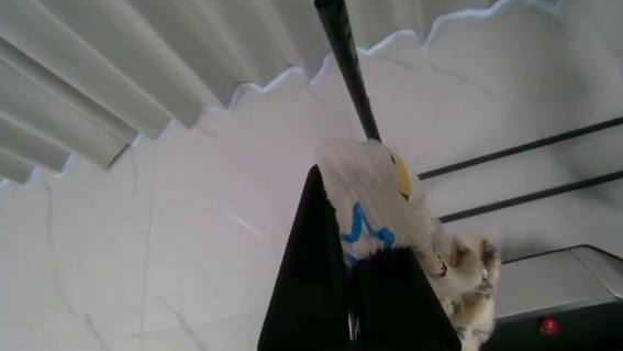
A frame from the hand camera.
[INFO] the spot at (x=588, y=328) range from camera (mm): 641
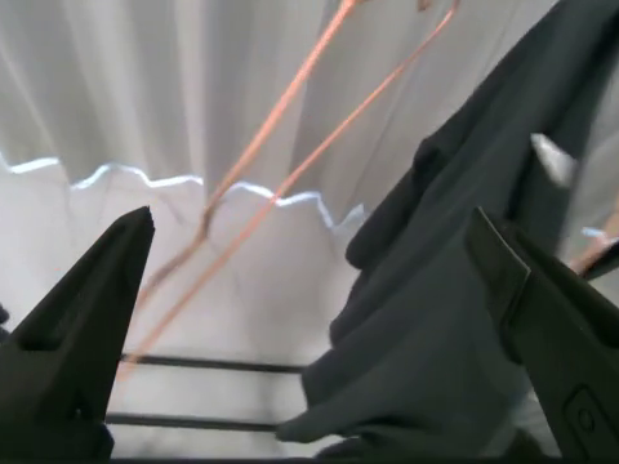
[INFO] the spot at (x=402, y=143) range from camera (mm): 1081
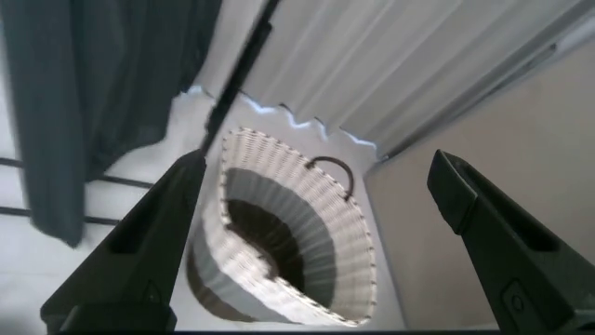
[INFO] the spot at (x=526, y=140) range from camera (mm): 1083
